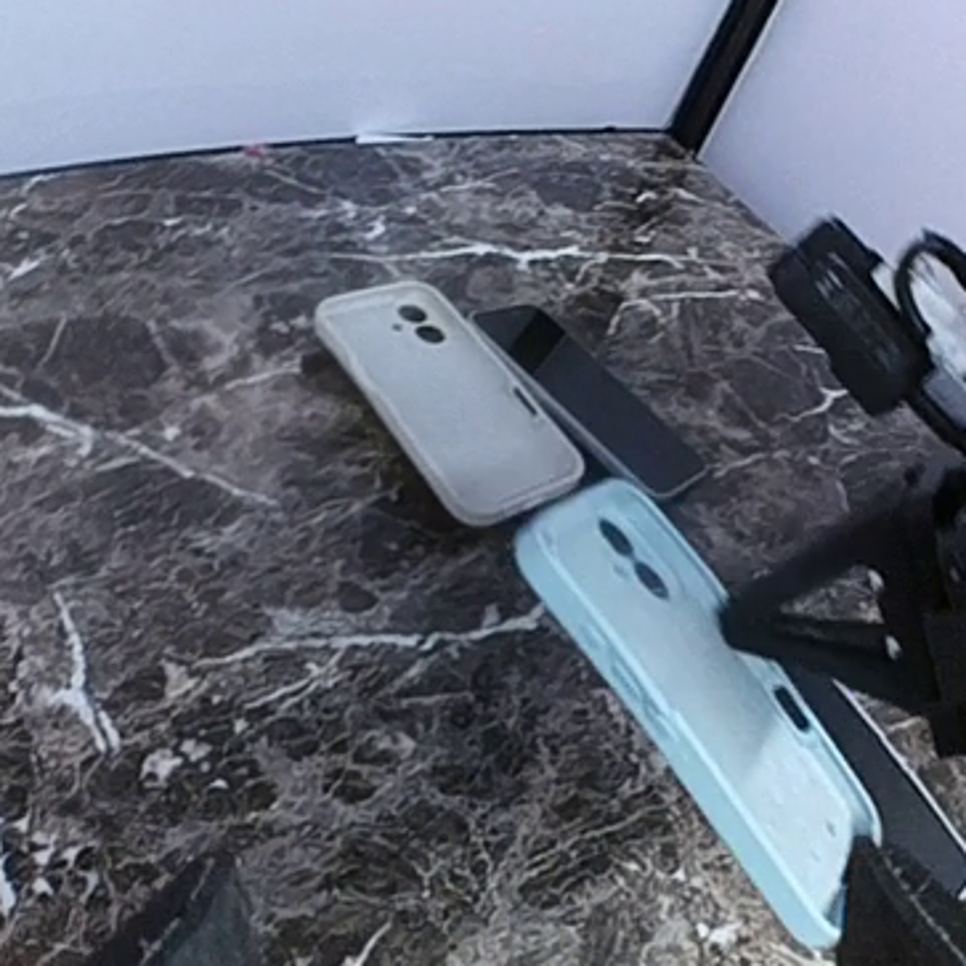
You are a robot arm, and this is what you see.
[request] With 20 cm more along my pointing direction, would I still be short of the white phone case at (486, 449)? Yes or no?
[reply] yes
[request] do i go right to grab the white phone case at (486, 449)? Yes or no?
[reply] no
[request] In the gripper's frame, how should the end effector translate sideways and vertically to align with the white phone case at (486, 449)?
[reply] 2.3 cm to the left, 9.6 cm down
